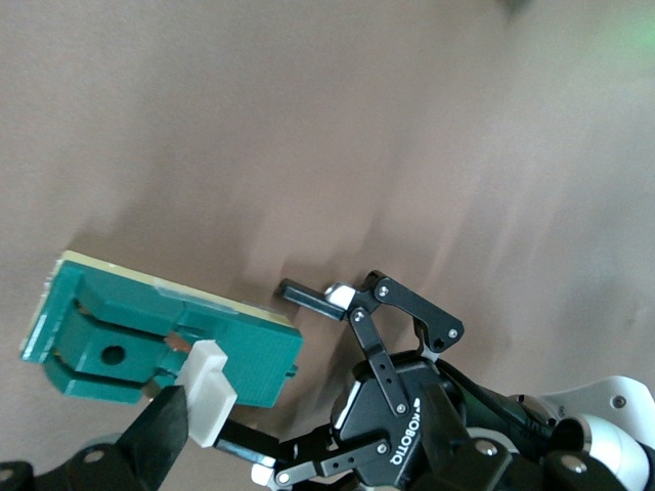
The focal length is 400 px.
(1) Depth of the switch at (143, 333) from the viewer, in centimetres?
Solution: 15.9
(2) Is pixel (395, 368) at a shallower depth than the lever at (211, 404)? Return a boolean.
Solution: false
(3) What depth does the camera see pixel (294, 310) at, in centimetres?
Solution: 24.0
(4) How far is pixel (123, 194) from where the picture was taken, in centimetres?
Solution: 18.5
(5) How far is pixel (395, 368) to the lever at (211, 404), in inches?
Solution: 4.3
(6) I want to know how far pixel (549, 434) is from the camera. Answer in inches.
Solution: 8.5
